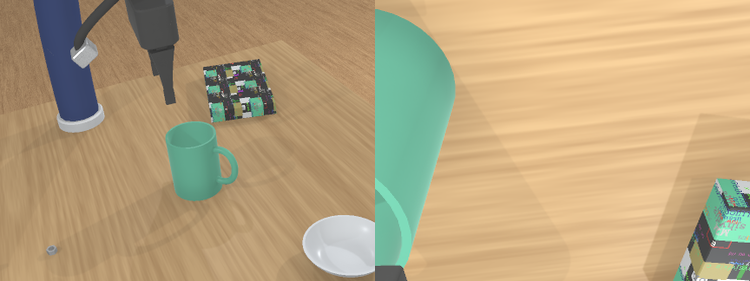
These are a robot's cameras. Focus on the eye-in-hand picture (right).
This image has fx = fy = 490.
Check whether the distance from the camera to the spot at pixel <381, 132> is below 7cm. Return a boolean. False
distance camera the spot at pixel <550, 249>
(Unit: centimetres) About 30.6cm
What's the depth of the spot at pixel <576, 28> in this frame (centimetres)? About 22.0cm
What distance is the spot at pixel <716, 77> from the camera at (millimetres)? About 237mm
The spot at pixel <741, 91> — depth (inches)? About 9.6in
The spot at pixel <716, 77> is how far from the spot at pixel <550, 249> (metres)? About 0.146m
